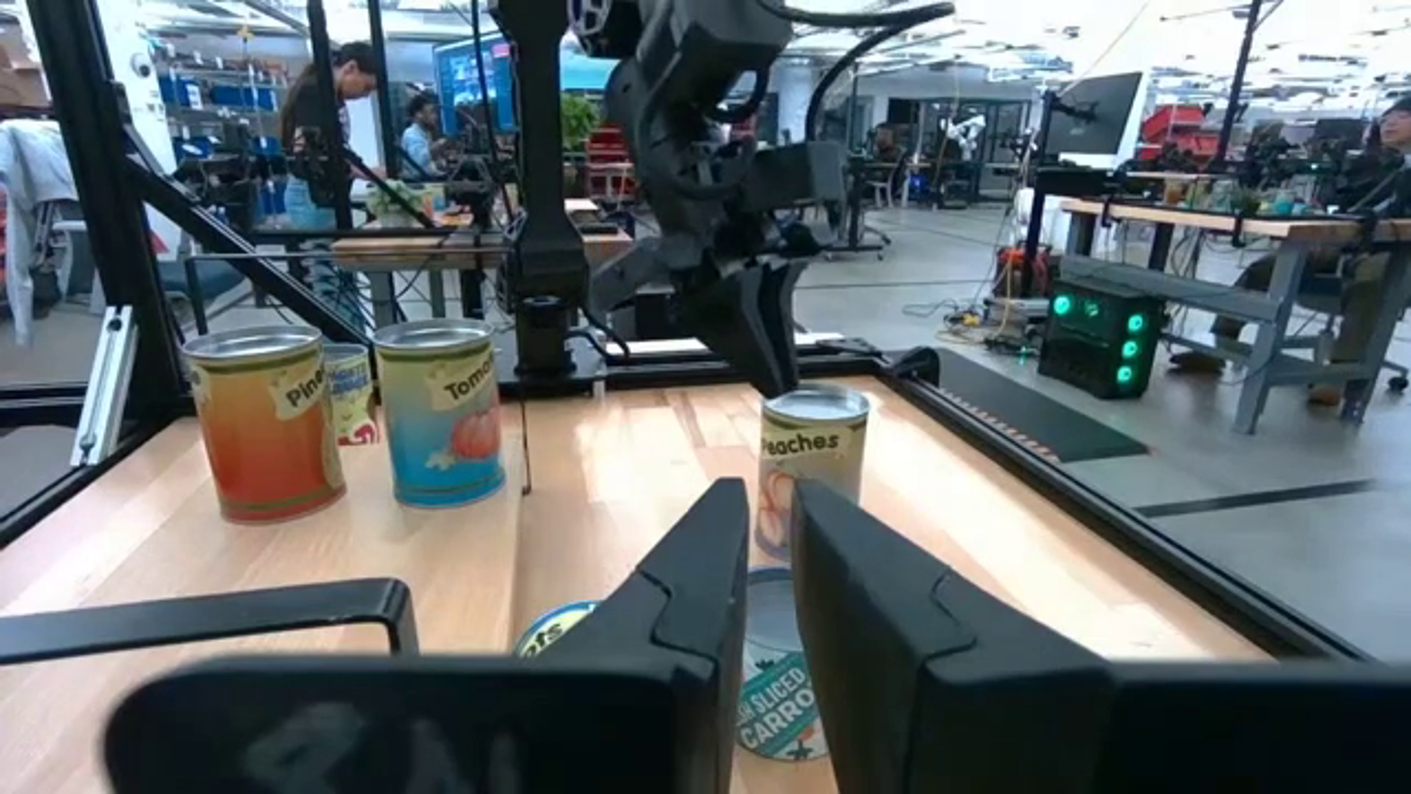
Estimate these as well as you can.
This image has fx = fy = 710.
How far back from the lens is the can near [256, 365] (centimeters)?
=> 37.9 centimeters
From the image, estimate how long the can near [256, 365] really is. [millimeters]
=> 110 millimeters
